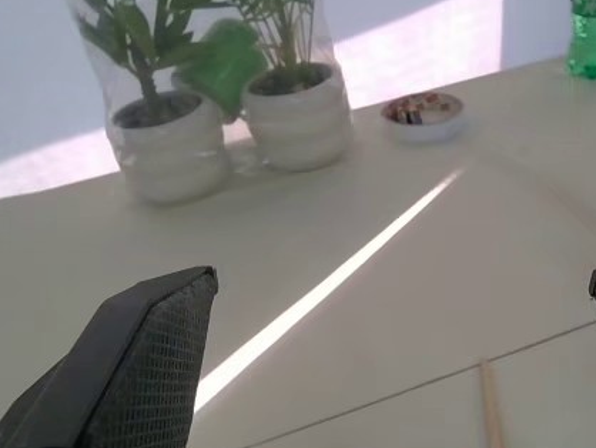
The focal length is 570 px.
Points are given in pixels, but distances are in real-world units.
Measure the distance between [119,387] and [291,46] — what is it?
48.4 centimetres

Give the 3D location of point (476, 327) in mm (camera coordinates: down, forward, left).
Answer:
(63, 330, -108)

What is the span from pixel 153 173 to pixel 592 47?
46.7 centimetres

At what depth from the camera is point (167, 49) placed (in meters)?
0.51

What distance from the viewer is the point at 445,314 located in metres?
0.34

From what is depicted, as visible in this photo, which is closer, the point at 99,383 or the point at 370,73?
the point at 99,383

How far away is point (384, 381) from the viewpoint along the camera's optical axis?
311 millimetres

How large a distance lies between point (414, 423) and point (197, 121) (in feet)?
1.11

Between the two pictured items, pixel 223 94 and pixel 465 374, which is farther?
pixel 223 94

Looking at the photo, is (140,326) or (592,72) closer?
(140,326)

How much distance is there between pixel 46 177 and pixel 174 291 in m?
0.81

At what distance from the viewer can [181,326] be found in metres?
0.09

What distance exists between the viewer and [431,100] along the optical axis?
1.966ft

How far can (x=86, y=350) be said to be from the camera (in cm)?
7.0

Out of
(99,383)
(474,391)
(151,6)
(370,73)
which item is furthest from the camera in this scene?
(370,73)

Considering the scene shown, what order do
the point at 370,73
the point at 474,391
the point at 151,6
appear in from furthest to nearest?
the point at 370,73 > the point at 151,6 > the point at 474,391

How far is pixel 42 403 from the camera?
0.06m

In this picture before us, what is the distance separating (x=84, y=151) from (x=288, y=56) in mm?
411

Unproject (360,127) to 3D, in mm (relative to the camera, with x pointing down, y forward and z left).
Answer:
(-101, 597, -66)

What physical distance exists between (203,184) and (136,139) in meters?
0.07

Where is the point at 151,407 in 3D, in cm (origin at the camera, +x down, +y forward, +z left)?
(2.4, 7.4, 1.9)

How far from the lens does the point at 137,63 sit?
0.51m

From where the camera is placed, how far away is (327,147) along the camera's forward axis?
53.7cm
